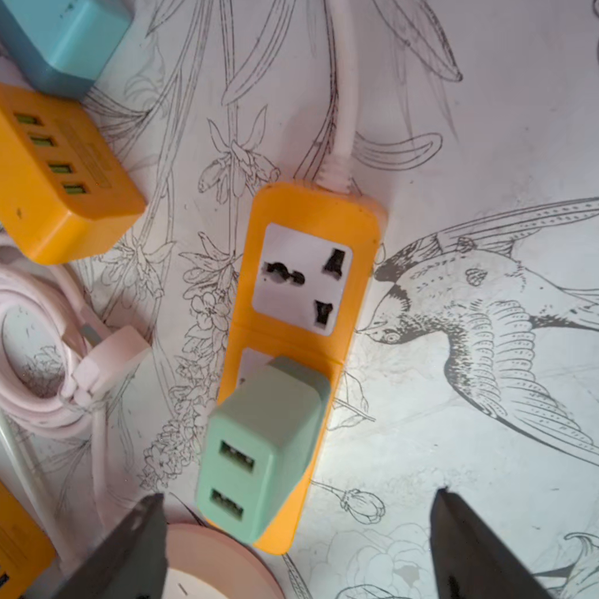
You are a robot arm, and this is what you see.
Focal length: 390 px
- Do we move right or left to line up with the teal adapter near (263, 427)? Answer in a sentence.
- In the photo, the teal adapter near (263, 427) is found to the left of the gripper.
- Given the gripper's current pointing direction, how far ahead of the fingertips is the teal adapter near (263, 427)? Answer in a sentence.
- To be level with the teal adapter near (263, 427), the gripper must still advance 1.0 inches.
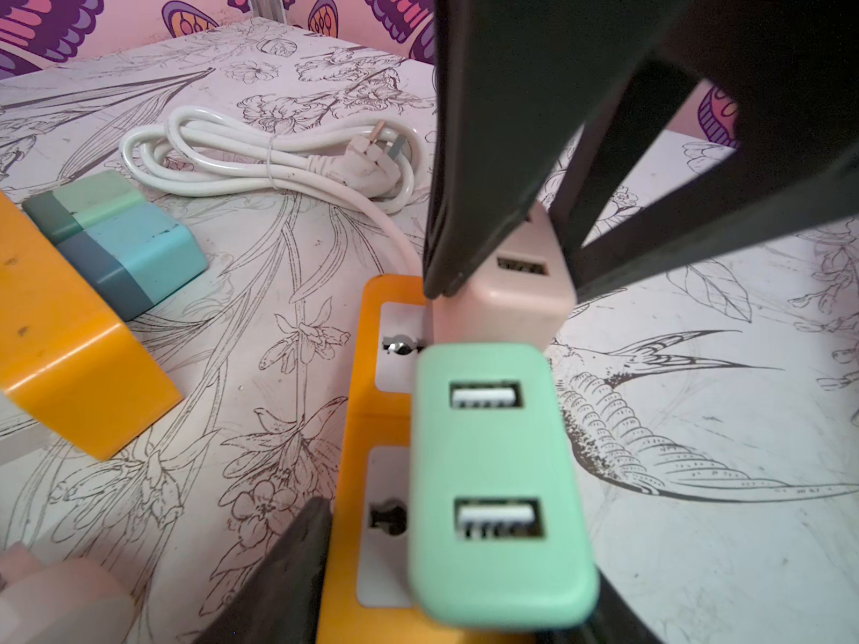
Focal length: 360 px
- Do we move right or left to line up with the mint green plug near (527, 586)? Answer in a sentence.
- In the photo, the mint green plug near (527, 586) is found to the right of the gripper.
